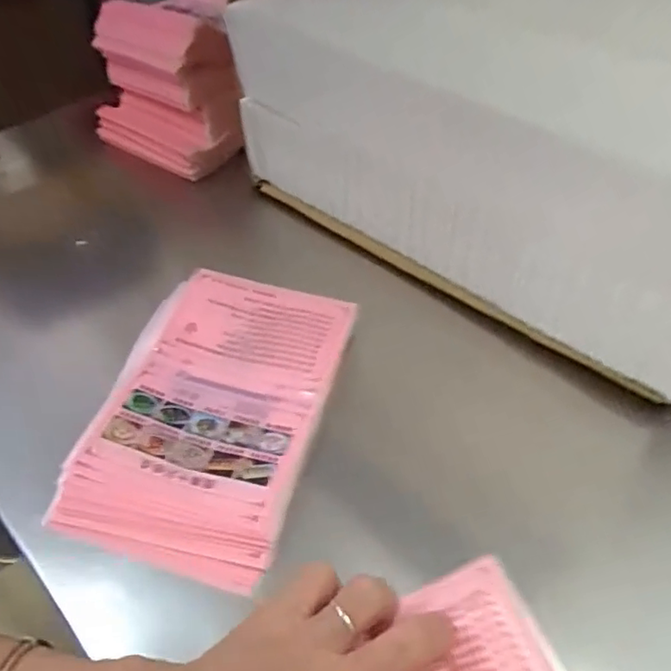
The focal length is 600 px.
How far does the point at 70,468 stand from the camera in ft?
1.098

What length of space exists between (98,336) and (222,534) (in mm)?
598

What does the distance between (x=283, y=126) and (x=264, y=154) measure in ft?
0.119

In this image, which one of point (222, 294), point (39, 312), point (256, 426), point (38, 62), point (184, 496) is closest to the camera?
point (184, 496)

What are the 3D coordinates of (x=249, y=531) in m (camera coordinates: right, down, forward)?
(-0.045, 0.102, 0.312)

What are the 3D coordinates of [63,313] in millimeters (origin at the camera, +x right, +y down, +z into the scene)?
(-372, -30, 819)

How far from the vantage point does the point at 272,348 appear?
39.9 cm

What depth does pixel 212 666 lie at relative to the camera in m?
0.248

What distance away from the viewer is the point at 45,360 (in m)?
0.828

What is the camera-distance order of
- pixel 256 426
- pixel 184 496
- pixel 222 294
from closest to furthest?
pixel 184 496 → pixel 256 426 → pixel 222 294

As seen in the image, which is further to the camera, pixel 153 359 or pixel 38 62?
pixel 38 62

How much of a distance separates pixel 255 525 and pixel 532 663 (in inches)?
5.75

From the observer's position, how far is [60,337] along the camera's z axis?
32.55 inches

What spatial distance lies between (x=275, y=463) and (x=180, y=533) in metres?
0.061

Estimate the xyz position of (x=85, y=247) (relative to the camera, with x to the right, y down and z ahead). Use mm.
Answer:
(-318, -112, 764)

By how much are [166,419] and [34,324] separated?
21.60 inches

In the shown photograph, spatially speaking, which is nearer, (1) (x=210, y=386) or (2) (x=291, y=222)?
(1) (x=210, y=386)

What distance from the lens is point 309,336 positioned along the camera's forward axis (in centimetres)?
39.9

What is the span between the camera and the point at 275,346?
15.71 inches

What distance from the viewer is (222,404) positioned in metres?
0.369

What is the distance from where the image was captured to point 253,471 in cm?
33.4

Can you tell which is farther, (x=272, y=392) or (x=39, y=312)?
(x=39, y=312)
